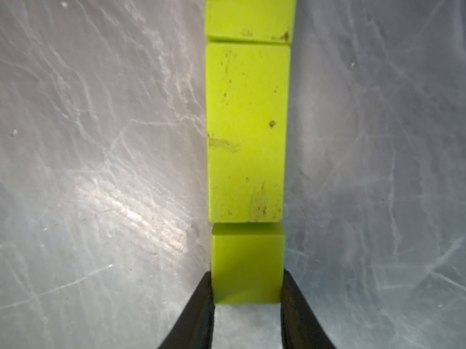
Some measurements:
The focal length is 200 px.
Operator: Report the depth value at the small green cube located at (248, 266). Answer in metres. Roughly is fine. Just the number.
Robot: 0.08
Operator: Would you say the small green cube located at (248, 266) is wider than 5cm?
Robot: Nope
